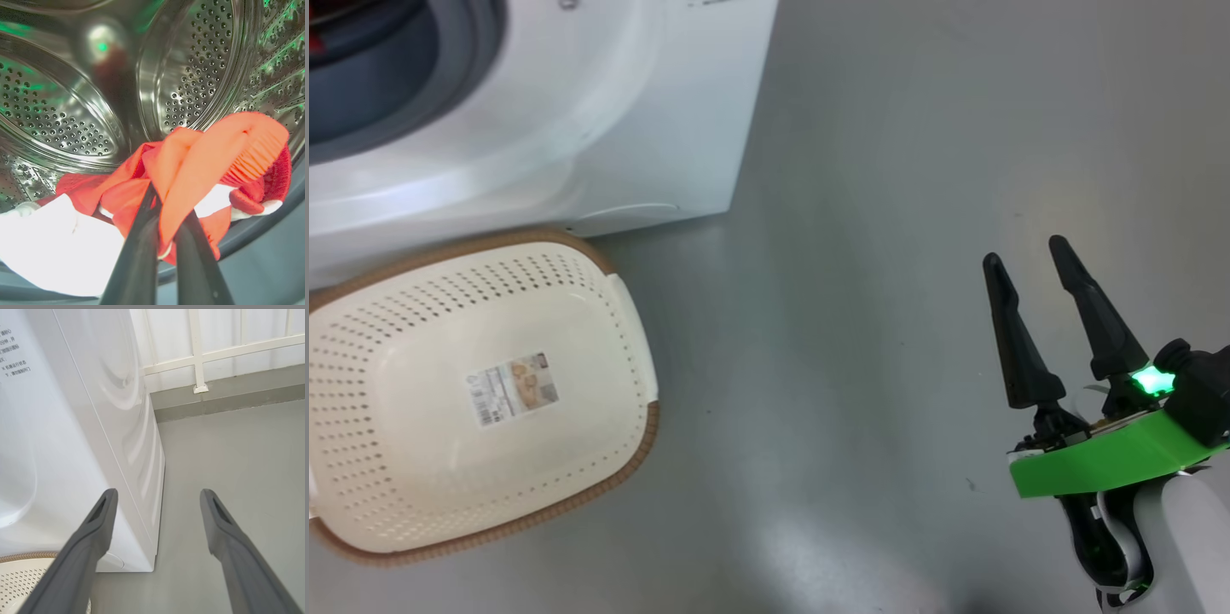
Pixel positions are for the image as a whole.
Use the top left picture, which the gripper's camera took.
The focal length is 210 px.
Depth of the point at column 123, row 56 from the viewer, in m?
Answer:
~0.356 m
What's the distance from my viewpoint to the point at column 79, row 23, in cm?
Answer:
~32.1 cm
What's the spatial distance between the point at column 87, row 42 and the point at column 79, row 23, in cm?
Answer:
~2.9 cm
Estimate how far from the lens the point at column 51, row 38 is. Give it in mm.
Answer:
~332 mm
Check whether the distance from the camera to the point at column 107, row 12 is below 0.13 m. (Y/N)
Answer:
N
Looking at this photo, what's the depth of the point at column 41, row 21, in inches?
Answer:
~12.3 in
